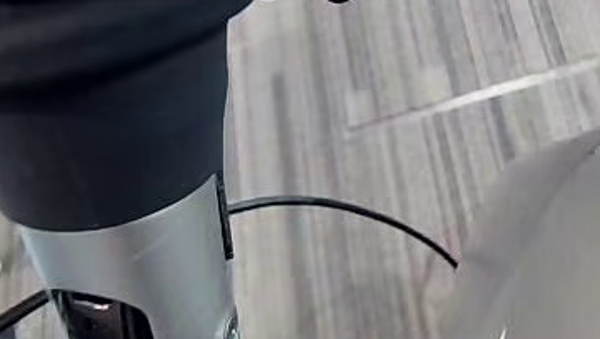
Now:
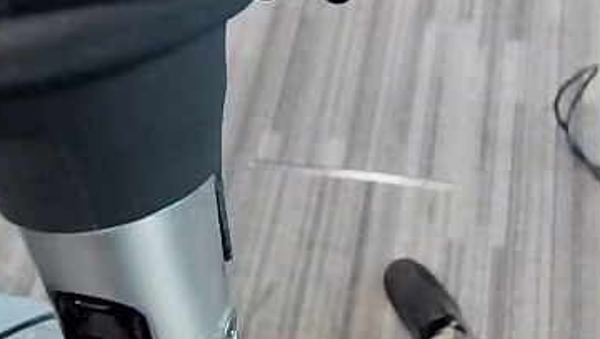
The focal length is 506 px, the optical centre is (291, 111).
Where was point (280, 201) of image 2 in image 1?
[397, 161]
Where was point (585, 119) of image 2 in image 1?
out of view
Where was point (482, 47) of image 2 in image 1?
out of view
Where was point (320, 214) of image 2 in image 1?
[450, 157]
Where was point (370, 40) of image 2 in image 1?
out of view
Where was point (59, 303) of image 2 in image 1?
on the gripper
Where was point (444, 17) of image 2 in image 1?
out of view
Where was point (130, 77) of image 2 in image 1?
on the gripper
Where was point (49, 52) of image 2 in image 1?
on the gripper
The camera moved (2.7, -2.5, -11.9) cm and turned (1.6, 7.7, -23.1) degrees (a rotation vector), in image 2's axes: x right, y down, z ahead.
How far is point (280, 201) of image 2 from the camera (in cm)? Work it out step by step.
Same point in image 1: (397, 161)
Lens distortion: small
Corrected for the turn = (397, 161) rotated by (-1.6, -7.7, 23.1) degrees = (299, 198)
Shift in x = 299 - 280 = 19 px
Pixels from centre = 299 - 291 = 8 px
Depth = (focal length · move right - pixels from centre · move ahead) / shift = (506 · 2.7 - 8 · (-11.9)) / 19 = (1366.2 - (-95.2)) / 19 = 1461.4 / 19 = 76.9 cm
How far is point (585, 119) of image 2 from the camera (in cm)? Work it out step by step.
Same point in image 1: out of view, so can't triangulate
Depth ≈ 72.8 cm
